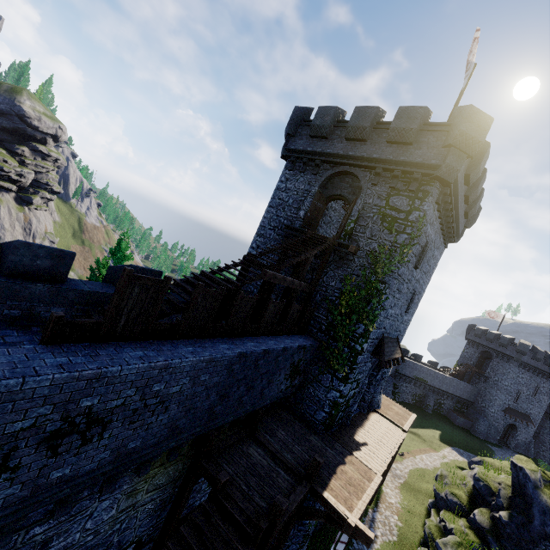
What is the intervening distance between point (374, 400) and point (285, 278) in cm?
1416

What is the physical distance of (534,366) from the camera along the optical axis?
147ft

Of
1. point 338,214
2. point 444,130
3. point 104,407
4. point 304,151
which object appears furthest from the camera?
point 338,214

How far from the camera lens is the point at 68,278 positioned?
8.44m

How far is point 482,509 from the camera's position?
666 inches

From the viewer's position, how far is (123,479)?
7.35 m

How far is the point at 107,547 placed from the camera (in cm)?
791

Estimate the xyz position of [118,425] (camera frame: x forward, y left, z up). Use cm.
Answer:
(584, 333, -320)

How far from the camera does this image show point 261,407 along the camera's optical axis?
12.0 m

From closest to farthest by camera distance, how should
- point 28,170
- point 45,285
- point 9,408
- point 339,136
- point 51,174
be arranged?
point 9,408 → point 45,285 → point 339,136 → point 28,170 → point 51,174

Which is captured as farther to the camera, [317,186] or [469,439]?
[469,439]

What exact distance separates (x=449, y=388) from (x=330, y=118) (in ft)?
164

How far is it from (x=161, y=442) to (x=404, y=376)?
47.7 metres

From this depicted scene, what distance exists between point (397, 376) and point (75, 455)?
49.8 meters

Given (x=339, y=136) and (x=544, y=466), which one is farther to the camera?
(x=544, y=466)

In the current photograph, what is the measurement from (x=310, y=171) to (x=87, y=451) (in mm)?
17020

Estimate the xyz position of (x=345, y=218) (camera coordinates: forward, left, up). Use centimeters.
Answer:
(1594, -406, 326)

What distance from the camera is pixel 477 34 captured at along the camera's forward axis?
12.8 m

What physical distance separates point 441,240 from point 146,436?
65.1ft

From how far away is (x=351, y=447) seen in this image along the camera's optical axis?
46.3 ft

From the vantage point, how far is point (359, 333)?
45.8ft

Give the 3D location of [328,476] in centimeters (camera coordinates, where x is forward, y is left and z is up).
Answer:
(1105, -216, -810)

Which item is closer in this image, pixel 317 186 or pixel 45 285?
pixel 45 285
